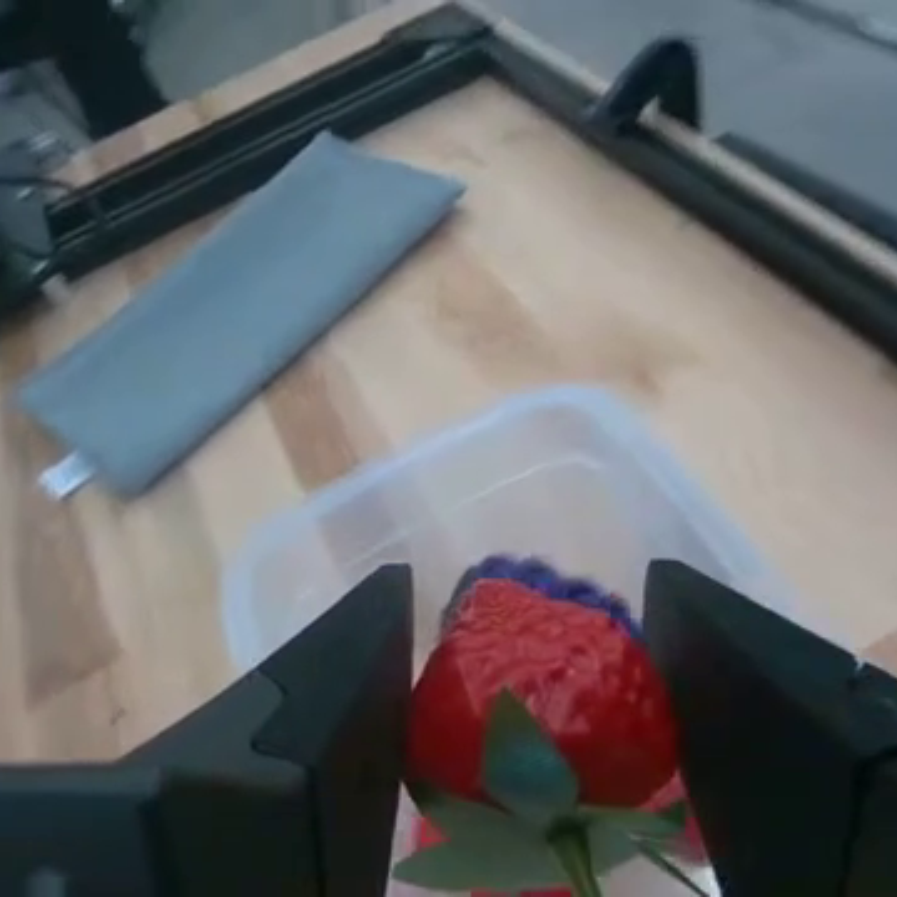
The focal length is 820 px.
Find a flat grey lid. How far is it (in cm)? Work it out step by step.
Pixel: (240, 297)
Edges: (69, 451), (406, 167)
Span in the image = √((406 - 69)² + (451 - 167)²) = 441 px
True span ≈ 23.4 cm
Depth = focal length · true span / span in the image = 820 · 23.4 / 441 = 43.5 cm
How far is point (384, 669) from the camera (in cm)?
8.0
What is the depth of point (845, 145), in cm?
178.0
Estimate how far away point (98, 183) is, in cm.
55.2
